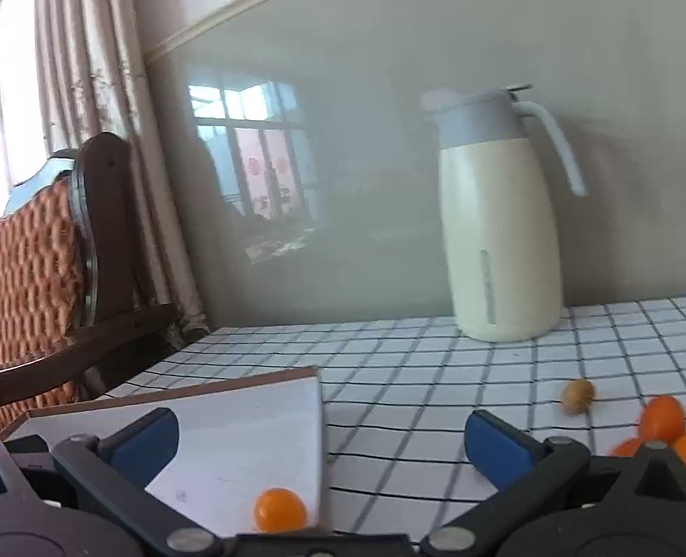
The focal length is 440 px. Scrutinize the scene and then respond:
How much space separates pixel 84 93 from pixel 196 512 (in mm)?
816

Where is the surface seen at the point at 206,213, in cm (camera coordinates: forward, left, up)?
(76.1, 24.0, 11.8)

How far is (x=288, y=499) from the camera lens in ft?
0.760

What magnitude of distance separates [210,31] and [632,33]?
664 mm

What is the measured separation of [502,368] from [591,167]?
29.7 centimetres

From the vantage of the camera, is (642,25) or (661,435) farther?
(642,25)

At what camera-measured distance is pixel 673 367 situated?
1.015 ft

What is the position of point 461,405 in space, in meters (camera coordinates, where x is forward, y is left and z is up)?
(0.353, -0.099, -0.105)

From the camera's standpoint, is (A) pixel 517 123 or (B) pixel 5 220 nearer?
(A) pixel 517 123

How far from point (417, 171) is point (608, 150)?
0.863ft

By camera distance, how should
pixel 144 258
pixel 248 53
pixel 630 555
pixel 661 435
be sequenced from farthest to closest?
pixel 144 258
pixel 248 53
pixel 661 435
pixel 630 555

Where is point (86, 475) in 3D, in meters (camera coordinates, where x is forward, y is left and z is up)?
(0.066, 0.047, -0.036)

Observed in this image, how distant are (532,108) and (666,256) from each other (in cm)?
27.4

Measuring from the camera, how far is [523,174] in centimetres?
42.5

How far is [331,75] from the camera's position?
0.610m

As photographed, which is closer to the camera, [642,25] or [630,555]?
[630,555]

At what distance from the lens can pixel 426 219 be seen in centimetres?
60.2

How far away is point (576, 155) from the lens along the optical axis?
499mm

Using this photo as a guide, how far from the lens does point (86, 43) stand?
710mm

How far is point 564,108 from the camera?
0.490 meters

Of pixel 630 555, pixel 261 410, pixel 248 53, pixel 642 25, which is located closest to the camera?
pixel 630 555

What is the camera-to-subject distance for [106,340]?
0.604 meters

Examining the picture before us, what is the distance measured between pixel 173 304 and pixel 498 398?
0.605 metres
